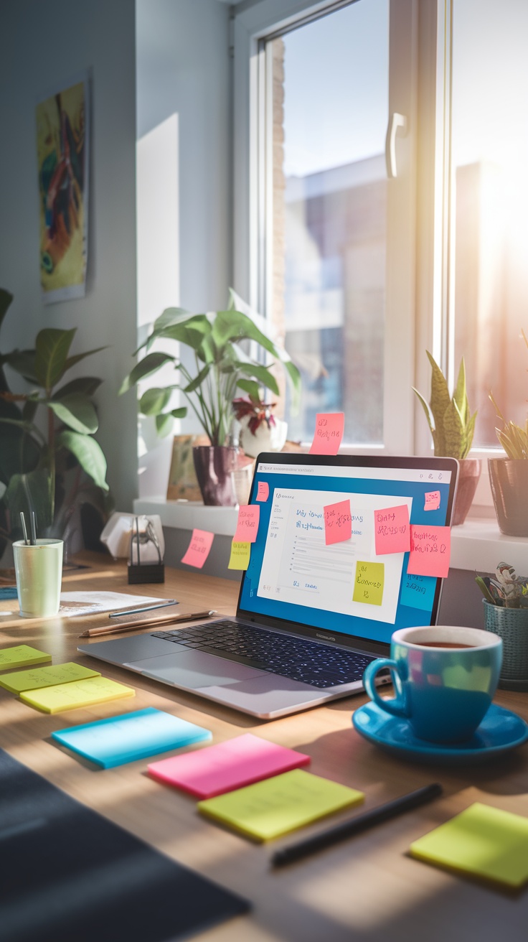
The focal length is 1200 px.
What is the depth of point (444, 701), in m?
0.842
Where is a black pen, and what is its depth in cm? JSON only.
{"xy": [356, 825], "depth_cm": 75.3}
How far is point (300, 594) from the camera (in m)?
1.178
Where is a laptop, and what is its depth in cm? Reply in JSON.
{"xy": [307, 589], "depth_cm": 117.1}
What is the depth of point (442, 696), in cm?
84.2
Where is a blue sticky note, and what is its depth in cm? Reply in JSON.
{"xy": [131, 737], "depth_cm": 89.1}
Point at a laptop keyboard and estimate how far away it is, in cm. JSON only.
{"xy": [274, 652], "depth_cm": 109.6}
